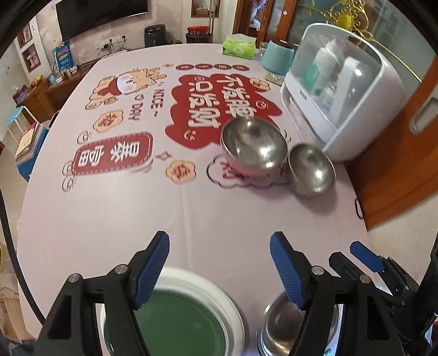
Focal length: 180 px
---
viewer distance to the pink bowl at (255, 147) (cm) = 33
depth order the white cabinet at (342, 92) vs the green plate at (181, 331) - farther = white cabinet
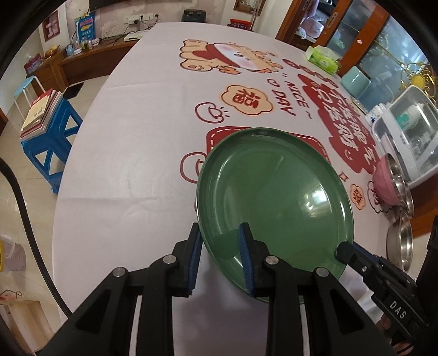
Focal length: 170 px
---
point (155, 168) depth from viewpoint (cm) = 18
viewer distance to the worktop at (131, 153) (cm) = 18
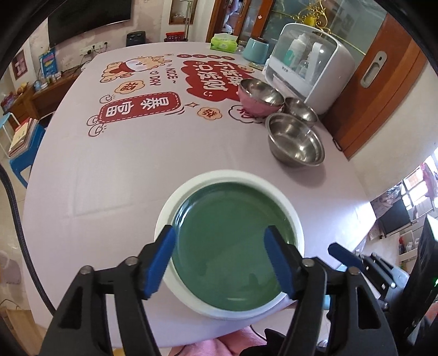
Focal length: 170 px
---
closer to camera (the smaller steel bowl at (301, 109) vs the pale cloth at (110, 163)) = pale cloth
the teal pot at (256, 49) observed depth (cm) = 59
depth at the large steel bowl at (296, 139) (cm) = 37
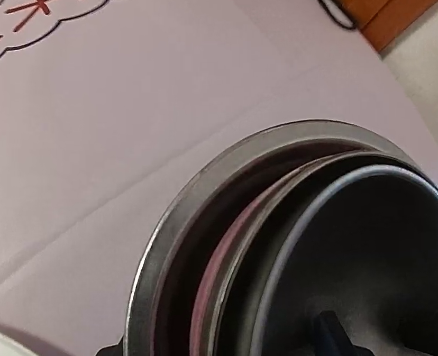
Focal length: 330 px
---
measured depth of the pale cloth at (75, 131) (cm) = 19
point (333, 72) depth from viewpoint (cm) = 25
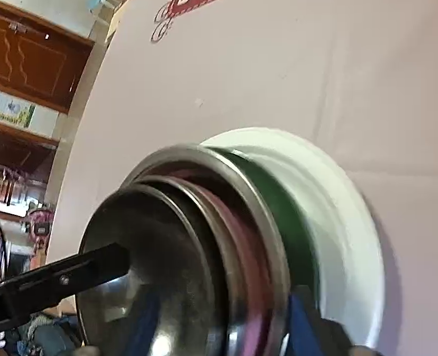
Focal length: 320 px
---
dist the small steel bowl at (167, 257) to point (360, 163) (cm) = 13
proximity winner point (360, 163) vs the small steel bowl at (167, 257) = small steel bowl at (167, 257)
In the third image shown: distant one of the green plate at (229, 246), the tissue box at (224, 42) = tissue box
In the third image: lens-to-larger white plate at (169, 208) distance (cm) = 23
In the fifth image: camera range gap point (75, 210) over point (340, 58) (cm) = 24
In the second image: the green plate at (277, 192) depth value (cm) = 15
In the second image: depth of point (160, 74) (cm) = 24
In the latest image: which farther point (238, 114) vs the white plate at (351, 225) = point (238, 114)
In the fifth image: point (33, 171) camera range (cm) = 350
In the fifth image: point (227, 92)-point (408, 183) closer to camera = point (408, 183)
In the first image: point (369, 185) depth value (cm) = 32
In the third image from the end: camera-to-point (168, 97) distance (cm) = 38
